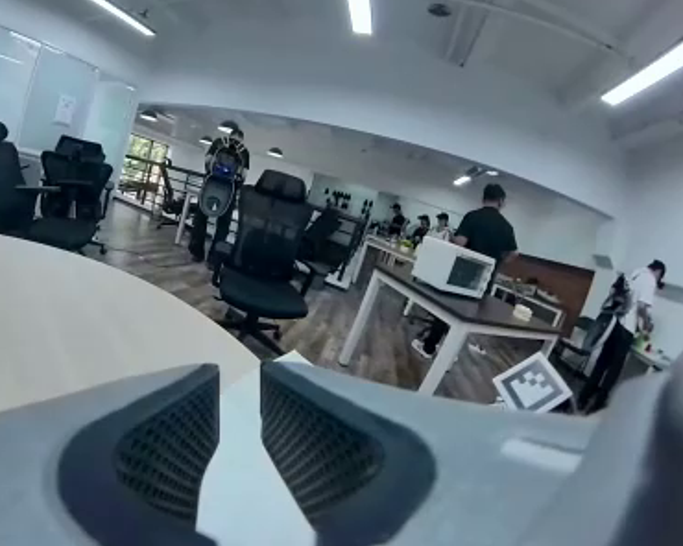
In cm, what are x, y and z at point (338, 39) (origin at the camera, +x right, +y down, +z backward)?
(20.6, -330.3, -330.6)

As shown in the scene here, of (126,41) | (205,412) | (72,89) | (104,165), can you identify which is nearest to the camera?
(205,412)

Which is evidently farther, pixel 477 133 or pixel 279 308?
pixel 477 133

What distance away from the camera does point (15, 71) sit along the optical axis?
1.336 metres

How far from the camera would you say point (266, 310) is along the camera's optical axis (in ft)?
4.643

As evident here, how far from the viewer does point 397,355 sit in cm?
248.1

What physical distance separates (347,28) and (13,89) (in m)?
4.923

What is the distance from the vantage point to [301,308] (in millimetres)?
1541

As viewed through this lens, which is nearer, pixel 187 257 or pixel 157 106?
pixel 187 257

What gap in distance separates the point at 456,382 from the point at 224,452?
8.509 ft

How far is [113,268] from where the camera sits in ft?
1.506

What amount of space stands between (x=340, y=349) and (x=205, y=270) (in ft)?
5.177

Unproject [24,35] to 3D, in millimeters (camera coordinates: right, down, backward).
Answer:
(-3820, -3097, -1198)

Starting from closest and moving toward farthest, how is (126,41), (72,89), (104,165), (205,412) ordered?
(205,412) → (104,165) → (72,89) → (126,41)

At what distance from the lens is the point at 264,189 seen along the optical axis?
5.652 feet

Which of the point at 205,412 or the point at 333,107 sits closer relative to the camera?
the point at 205,412

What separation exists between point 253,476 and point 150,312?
0.317 metres

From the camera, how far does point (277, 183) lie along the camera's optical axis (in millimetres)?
1745

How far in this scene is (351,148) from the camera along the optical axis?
4873 mm

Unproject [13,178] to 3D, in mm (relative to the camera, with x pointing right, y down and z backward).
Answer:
(-1845, -504, -810)

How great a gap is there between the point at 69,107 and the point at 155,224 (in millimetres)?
2441

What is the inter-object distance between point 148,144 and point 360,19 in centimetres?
427.5

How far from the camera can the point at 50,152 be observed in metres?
1.020
